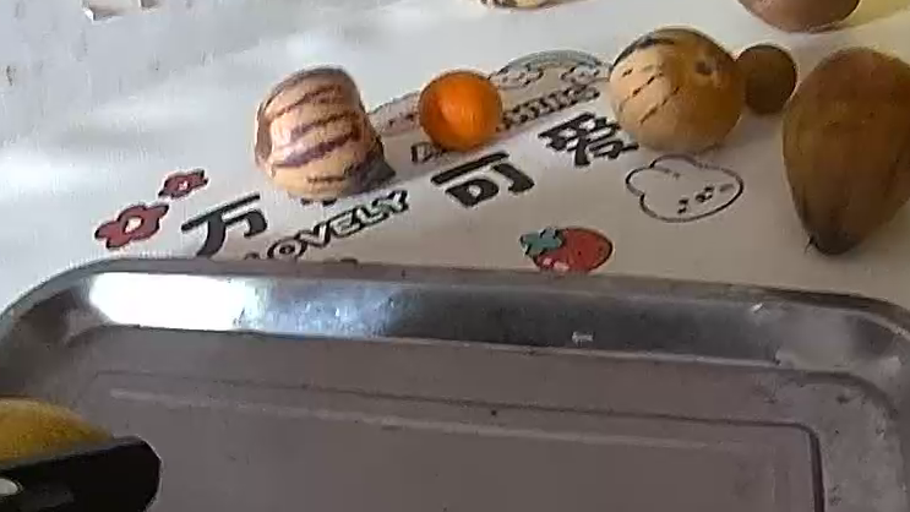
**Question:** In this wrist-camera shot, is the steel tray at column 439, row 315 to the right or the left of the brown mango?
**Answer:** left

**Question:** Regarding the picture, is the steel tray at column 439, row 315 down or up from the brown mango?
**Answer:** down

**Question:** right or left: where does the round tan fruit at column 674, row 91 have to go to get to the brown mango?
**Answer:** right

**Question:** Does the round tan fruit at column 674, row 91 measure less than 2 centimeters in width?
**Answer:** no

**Question:** In the image, is the steel tray at column 439, row 315 up or down from the round tan fruit at column 674, row 91?
**Answer:** down

